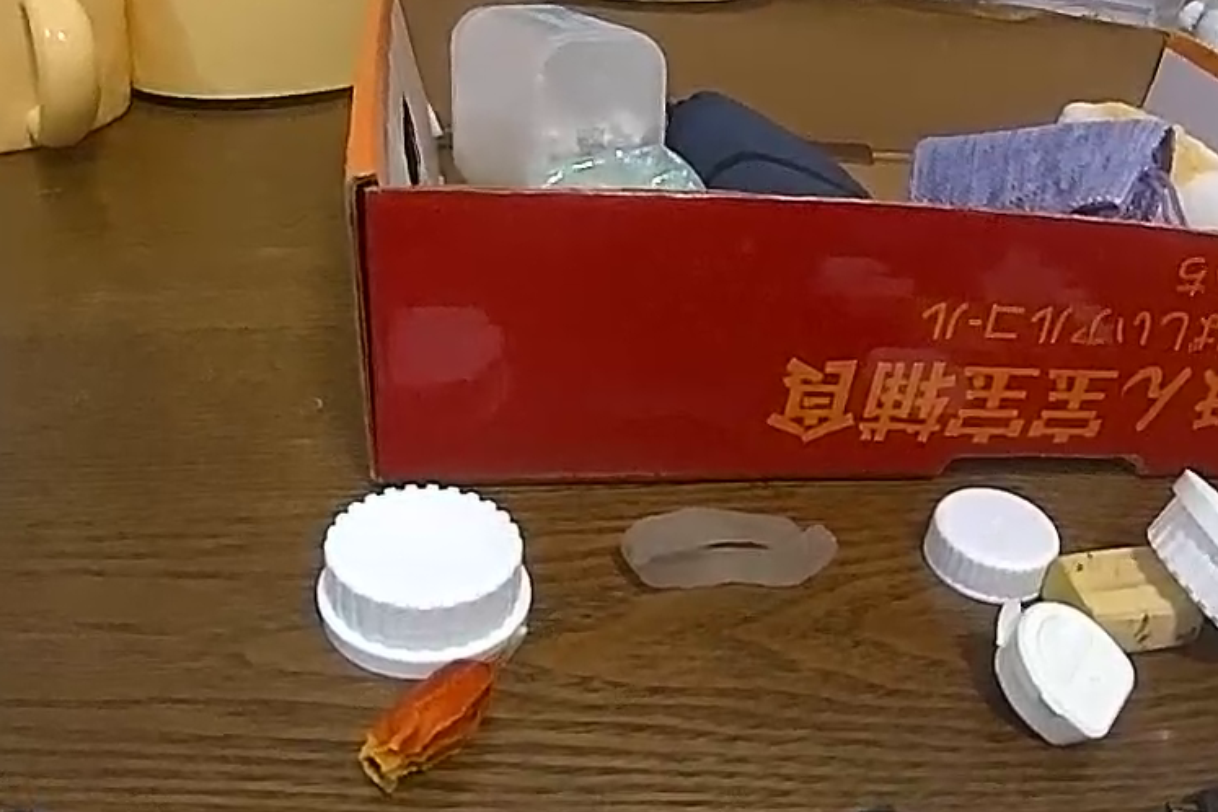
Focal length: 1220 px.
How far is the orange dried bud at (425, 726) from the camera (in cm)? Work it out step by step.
True size ≈ 2.9 cm
Opposite edges: (364, 772), (496, 673)
Size in the image = √((496 − 364)² + (772 − 673)²) = 165 px
Distance from the camera = focal length × true size / size in the image = 1220 × 2.9 / 165 = 21.4 cm
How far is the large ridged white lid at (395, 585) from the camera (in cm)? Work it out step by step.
True size ≈ 4.0 cm
Opposite edges: (313, 600), (525, 562)
Size in the image = √((525 − 313)² + (600 − 562)²) = 215 px
Distance from the camera = focal length × true size / size in the image = 1220 × 4.0 / 215 = 22.7 cm
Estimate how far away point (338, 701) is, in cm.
21.8
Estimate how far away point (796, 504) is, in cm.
26.4
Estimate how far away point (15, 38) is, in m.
0.425
